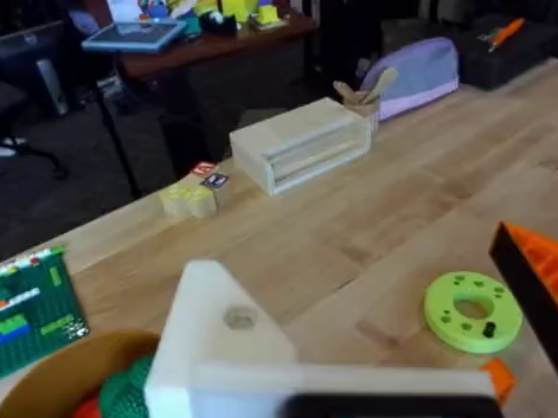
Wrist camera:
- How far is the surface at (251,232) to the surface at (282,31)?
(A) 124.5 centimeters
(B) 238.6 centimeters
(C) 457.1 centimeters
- A
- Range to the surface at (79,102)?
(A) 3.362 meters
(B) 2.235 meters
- A
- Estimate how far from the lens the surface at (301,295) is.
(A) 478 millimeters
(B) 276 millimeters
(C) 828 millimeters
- A
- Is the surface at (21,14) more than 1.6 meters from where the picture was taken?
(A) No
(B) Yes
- B
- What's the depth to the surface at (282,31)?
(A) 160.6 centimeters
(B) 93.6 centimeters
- A
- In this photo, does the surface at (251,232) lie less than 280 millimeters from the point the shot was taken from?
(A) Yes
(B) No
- B
